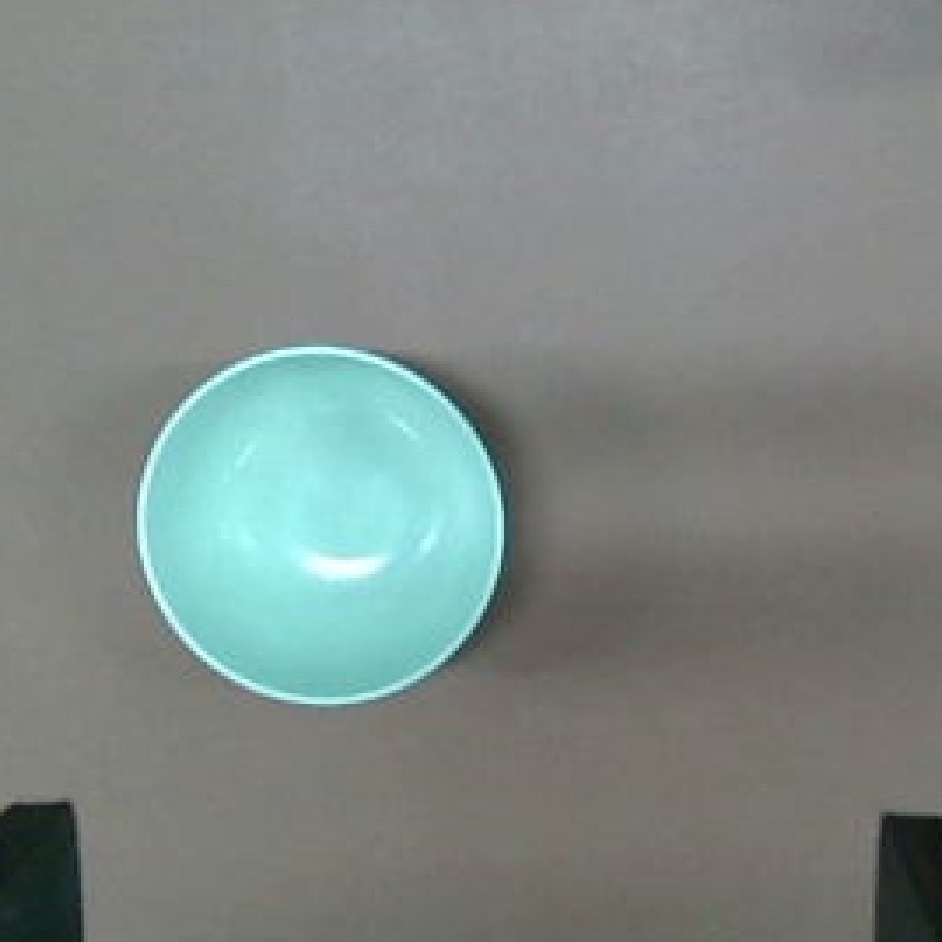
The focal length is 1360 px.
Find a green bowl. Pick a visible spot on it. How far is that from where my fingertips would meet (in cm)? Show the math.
Where the fingertips would meet: at (490, 841), depth ≈ 16.4 cm
Green bowl: at (316, 502), depth ≈ 55.1 cm
Forward = object depth − fingertip depth = 55.1 − 16.4 = 38.7 cm
Right of the fingertips ≈ -9.6 cm
Down from the fingertips ≈ 0.3 cm
Total distance = √(forward² + right² + down²) = √(38.7² + (-9.6)² + 0.3²) = 39.9 cm
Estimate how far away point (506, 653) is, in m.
0.560
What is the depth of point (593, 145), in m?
0.532
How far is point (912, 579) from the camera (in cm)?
54.9
